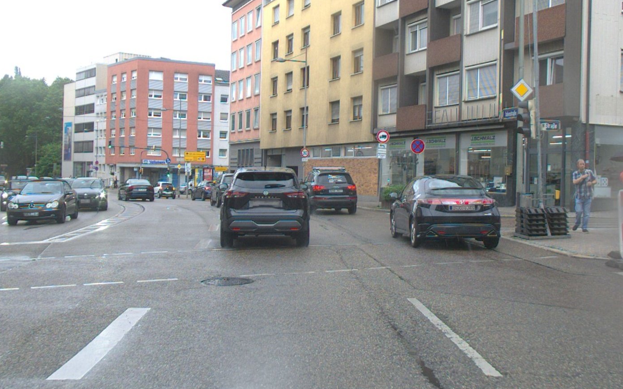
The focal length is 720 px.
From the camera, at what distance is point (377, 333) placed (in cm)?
686

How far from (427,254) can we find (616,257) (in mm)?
3291

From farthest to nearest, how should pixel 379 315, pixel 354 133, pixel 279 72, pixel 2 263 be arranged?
1. pixel 279 72
2. pixel 354 133
3. pixel 2 263
4. pixel 379 315

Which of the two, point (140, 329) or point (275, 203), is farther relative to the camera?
point (275, 203)

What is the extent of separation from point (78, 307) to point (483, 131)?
89.2ft

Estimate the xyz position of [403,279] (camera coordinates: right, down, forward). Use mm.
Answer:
(1316, 1150, 10401)

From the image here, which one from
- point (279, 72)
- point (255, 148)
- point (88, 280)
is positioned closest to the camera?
point (88, 280)

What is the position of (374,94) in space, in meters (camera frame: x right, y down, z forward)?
(3.66, -5.52, 41.62)

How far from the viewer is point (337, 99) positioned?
46539 millimetres

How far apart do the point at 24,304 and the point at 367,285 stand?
4.30 m

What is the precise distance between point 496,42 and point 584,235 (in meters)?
16.4

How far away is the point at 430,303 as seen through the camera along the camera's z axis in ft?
27.7

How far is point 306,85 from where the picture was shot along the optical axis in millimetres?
47341

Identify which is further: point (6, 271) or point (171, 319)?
point (6, 271)

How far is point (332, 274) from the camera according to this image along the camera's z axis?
1078 centimetres

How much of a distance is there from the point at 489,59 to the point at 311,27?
2147 centimetres

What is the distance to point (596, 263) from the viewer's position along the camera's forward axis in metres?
11.9

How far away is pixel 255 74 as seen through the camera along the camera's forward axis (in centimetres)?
6296

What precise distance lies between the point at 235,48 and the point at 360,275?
60.9 meters

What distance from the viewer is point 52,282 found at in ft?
33.0

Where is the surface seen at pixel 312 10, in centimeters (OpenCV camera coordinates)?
(6, -1241, 5069)

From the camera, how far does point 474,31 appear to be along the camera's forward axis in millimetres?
32860

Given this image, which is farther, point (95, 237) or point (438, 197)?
point (95, 237)
